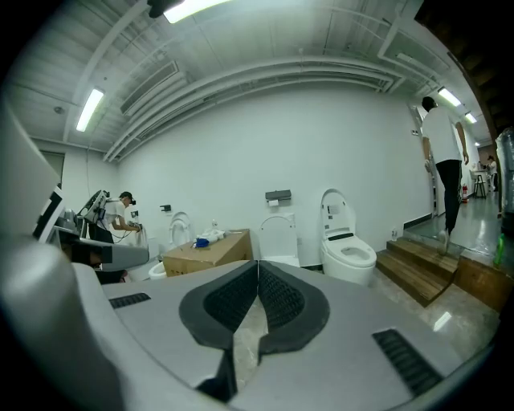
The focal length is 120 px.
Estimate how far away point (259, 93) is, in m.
1.39
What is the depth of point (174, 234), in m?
1.36
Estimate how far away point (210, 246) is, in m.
1.00
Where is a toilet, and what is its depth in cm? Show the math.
Pixel: (278, 240)
Edges: (259, 244), (296, 239)
Size in pixels = √((296 − 259)² + (244 − 239)²) = 37 px
True size ≈ 36.3 cm
Depth = focal length × true size / size in pixels = 120 × 36.3 / 37 = 117.7 cm
